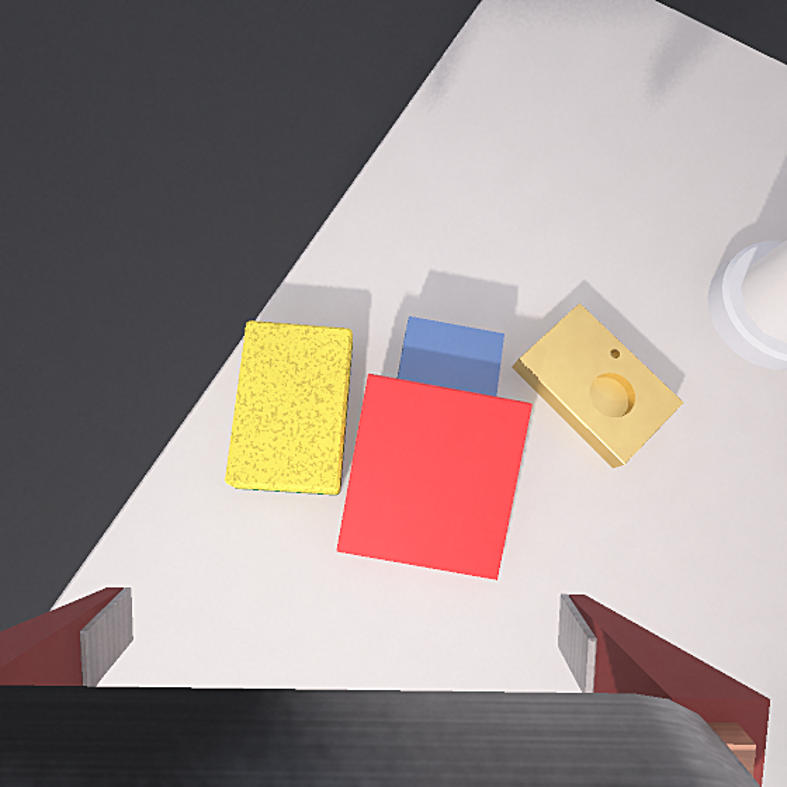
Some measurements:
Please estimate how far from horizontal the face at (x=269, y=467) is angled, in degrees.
0
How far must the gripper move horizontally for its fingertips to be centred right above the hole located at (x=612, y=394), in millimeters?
199
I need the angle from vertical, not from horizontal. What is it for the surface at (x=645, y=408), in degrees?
90
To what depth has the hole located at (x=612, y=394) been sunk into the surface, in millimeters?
10
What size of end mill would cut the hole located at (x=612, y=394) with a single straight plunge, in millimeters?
30
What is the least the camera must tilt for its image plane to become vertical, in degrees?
74
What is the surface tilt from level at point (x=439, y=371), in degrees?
0
